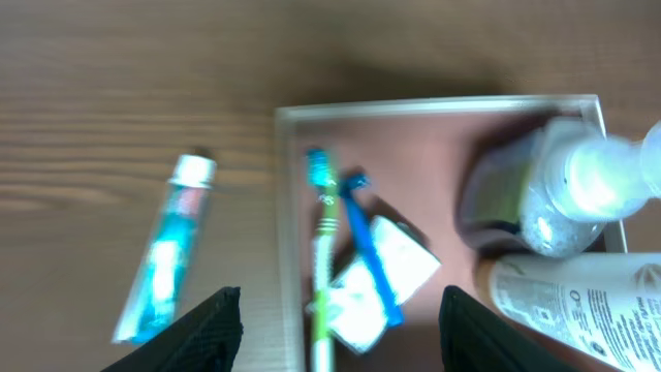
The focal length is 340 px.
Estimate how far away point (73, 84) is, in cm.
27.5
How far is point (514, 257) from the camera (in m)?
0.225
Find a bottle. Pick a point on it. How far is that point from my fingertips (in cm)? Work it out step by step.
Where the fingertips would meet: pixel (329, 305), depth ≈ 9.5 cm
Bottle: pixel (559, 184), depth ≈ 16.7 cm
Ahead = object depth − fingertip depth = 16.7 − 9.5 = 7.2 cm
Right of the fingertips ≈ 11.5 cm
Down from the fingertips ≈ -3.5 cm
Total distance = √(ahead² + right² + down²) = √(7.2² + 11.5² + (-3.5)²) = 14.0 cm
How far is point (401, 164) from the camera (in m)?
0.280
